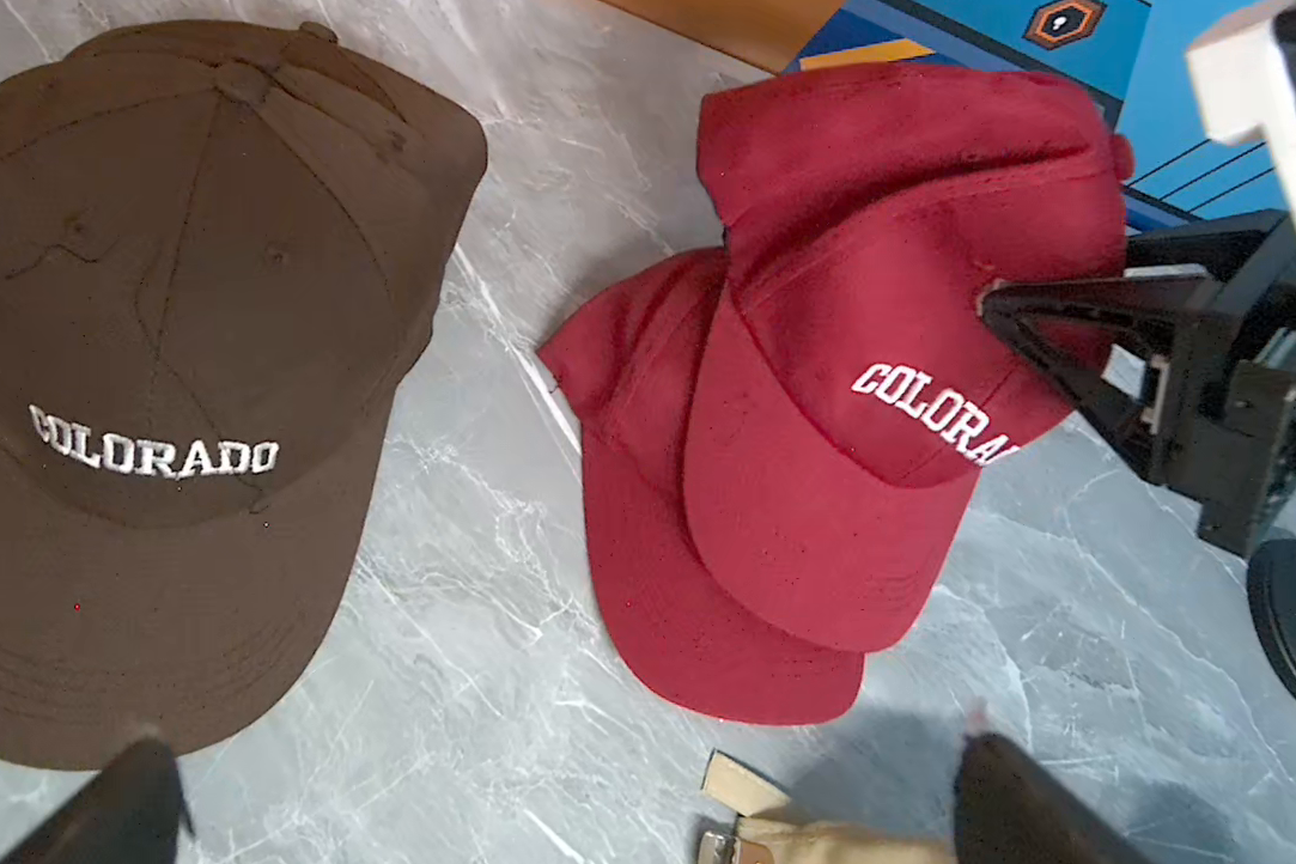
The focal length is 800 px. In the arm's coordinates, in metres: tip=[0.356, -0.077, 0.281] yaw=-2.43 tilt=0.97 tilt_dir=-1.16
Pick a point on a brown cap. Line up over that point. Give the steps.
Brown cap: at (172, 232)
Spot straight below the gripper: (305, 748)
Offset right in the image ≈ -0.071 m
Offset up in the image ≈ 0.130 m
Image right, in the arm's axes = (cos(yaw), sin(yaw)) = (cos(-2.43), sin(-2.43)) = (-0.757, -0.653)
Image up, in the arm's axes = (-sin(yaw), cos(yaw)) = (0.653, -0.757)
Move = offset right × image right + offset up × image up = -0.071 × (-0.757, -0.653) + 0.130 × (0.653, -0.757) = (0.139, -0.052) m
New position = tip + move = (0.356, -0.077) + (0.139, -0.052) = (0.495, -0.129) m
Distance to move = √(0.139² + (-0.052)²) = 0.148 m
Already lined up (within 0.02 m)? 0.148 ≥ 0.02, so no
